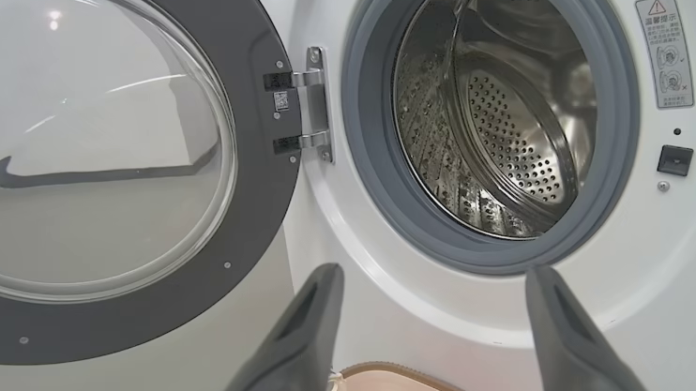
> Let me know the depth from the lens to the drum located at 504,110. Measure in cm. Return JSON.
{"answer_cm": 80.2}
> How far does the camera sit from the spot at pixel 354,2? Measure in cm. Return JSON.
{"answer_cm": 51.5}
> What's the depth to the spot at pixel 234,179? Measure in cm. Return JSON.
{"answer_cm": 54.4}
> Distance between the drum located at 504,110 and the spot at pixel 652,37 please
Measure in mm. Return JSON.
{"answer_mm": 488}
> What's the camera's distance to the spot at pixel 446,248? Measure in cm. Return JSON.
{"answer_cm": 52.4}
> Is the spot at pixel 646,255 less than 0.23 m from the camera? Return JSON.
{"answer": false}
